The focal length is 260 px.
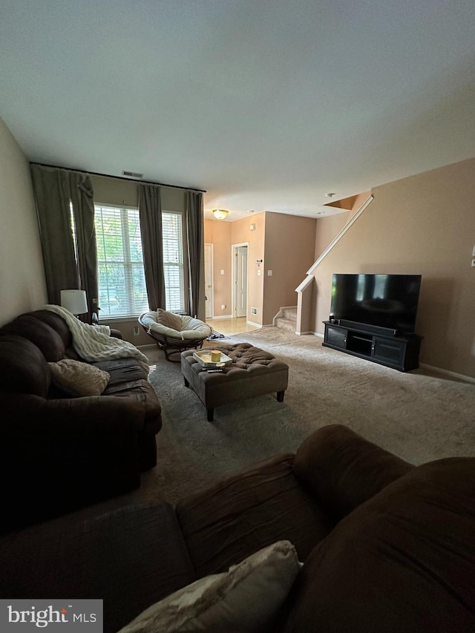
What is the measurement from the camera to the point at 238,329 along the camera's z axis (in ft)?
20.5

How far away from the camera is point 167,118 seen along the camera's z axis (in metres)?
2.45

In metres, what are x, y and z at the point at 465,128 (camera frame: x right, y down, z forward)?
(2.25, -1.85, 2.54)

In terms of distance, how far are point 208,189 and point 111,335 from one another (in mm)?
2970

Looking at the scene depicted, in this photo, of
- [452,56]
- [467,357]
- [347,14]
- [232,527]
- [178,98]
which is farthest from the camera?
[467,357]

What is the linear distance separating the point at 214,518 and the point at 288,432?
142 centimetres

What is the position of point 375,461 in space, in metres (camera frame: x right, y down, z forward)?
(0.56, 0.59, 1.05)

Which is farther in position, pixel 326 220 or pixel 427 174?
pixel 326 220

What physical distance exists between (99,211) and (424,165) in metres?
4.75

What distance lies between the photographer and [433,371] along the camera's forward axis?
3738mm

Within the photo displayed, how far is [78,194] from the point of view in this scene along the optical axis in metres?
3.79

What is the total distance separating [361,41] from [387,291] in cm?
308

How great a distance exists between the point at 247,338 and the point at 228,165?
3.20 metres

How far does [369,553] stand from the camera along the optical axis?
522 millimetres

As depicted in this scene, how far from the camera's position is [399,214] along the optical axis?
407 centimetres

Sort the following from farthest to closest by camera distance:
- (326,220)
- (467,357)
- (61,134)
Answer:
(326,220) → (467,357) → (61,134)

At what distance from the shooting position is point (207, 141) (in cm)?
286

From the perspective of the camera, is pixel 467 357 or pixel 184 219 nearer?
pixel 467 357

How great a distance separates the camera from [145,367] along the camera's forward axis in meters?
2.82

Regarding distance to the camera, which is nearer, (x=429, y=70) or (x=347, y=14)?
(x=347, y=14)

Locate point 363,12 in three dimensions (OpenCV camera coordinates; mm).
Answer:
(704, -1702, 1441)

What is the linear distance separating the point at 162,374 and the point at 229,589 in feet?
10.2

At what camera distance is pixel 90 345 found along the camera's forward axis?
2846 mm
